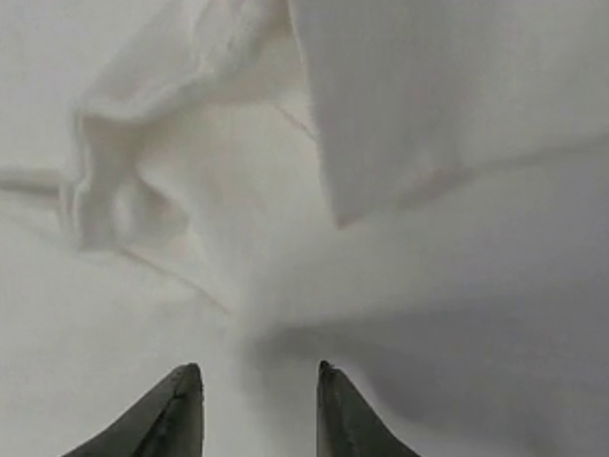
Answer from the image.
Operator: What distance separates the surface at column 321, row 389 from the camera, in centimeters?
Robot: about 13.3 centimeters
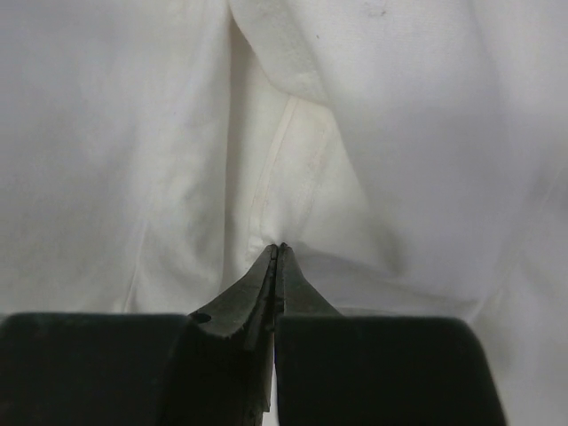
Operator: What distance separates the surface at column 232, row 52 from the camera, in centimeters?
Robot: about 14.7 centimeters
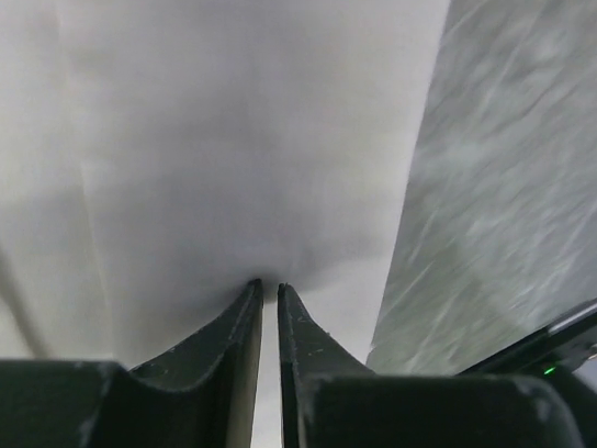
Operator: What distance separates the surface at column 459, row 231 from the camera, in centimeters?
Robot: about 19.9 centimeters
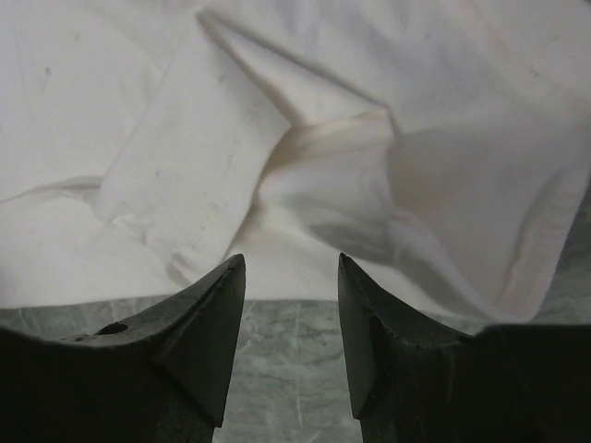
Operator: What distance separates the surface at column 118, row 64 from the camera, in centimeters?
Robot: about 20.4 centimeters
